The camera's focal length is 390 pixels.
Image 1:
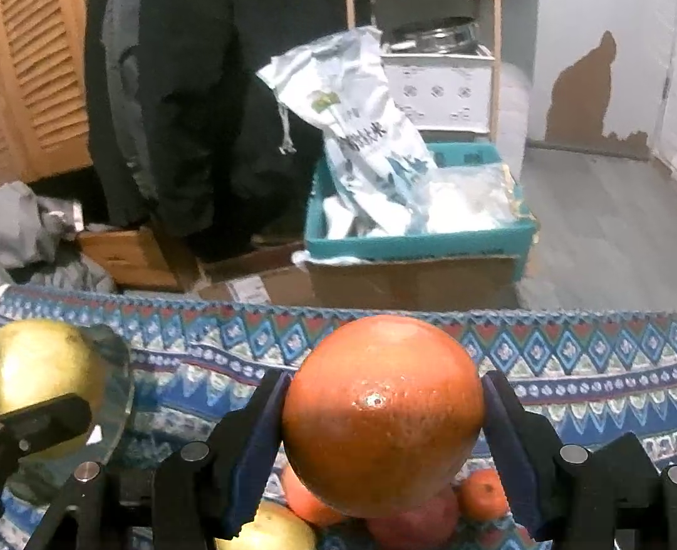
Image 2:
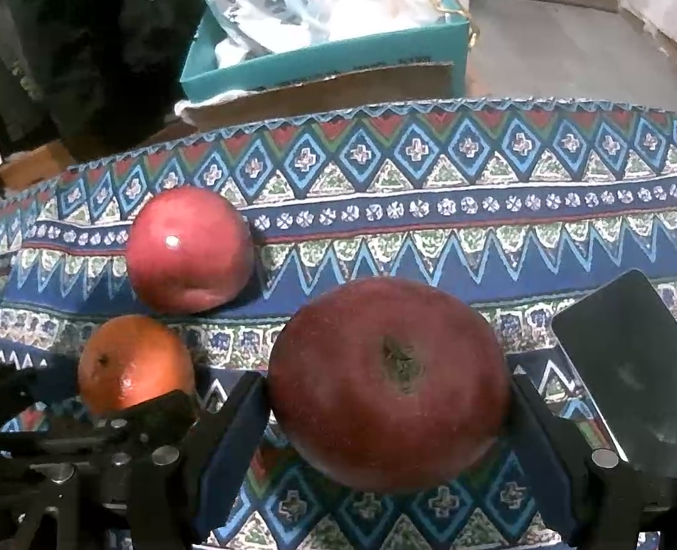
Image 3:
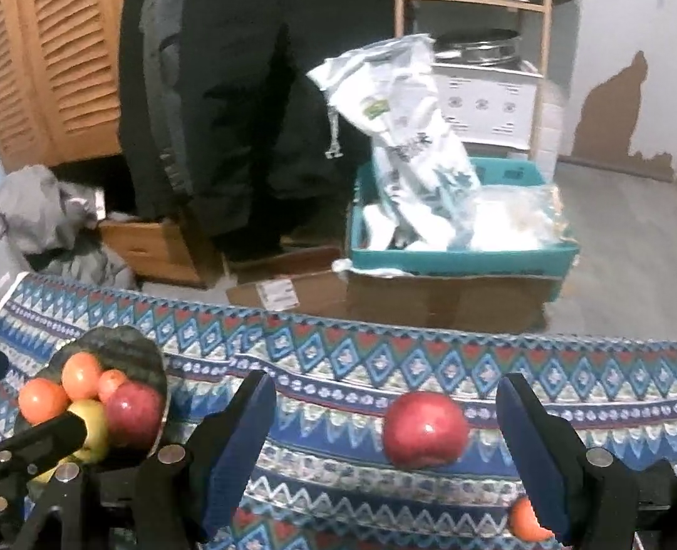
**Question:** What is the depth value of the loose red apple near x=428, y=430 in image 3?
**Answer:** 27.1 cm.

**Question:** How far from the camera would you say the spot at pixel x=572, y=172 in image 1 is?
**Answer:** 129.8 cm.

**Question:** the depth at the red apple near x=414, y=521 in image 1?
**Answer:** 22.5 cm.

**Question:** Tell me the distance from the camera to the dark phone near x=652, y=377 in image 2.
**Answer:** 14.6 cm.

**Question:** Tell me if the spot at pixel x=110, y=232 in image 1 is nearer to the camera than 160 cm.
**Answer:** Yep.

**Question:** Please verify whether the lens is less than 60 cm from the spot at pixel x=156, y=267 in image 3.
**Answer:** Nope.

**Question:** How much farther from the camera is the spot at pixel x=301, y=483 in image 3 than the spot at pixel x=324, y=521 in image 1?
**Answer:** 5.3 cm.

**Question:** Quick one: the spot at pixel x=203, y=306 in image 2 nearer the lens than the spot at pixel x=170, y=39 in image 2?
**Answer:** Yep.

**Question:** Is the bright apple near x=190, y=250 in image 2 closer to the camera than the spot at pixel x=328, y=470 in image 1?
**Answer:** Nope.

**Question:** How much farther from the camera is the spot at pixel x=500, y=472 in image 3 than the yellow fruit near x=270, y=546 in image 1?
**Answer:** 8.1 cm.

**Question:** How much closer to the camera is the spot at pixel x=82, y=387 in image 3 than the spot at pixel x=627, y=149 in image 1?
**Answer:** 98.6 cm.

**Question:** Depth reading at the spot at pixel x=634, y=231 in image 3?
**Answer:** 106.0 cm.

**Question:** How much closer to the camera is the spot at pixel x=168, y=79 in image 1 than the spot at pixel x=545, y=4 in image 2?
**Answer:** 57.8 cm.

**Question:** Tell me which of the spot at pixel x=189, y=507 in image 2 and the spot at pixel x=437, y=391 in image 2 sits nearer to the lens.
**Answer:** The spot at pixel x=189, y=507 in image 2.

